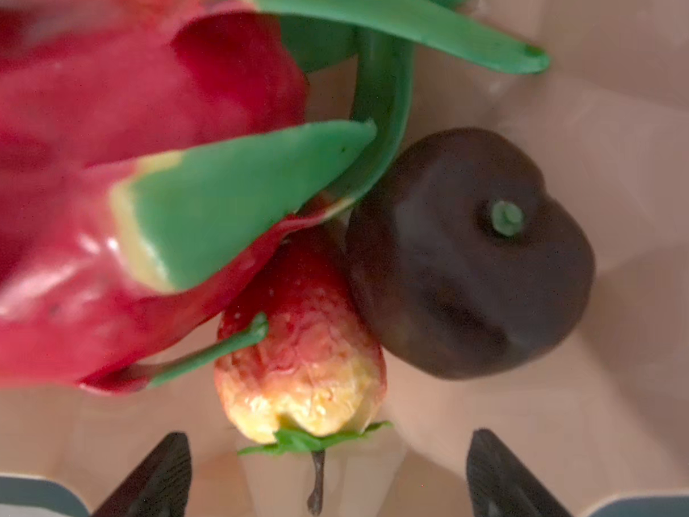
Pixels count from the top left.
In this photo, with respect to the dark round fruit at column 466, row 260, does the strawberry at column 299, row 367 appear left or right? left
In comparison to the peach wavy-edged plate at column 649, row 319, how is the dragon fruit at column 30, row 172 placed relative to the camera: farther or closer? closer
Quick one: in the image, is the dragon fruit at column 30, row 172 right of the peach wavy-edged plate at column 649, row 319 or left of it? left
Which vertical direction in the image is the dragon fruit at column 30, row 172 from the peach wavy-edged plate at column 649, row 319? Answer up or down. up
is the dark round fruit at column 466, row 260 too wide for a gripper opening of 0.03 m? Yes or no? yes
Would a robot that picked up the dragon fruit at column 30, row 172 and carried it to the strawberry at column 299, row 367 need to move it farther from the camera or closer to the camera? farther
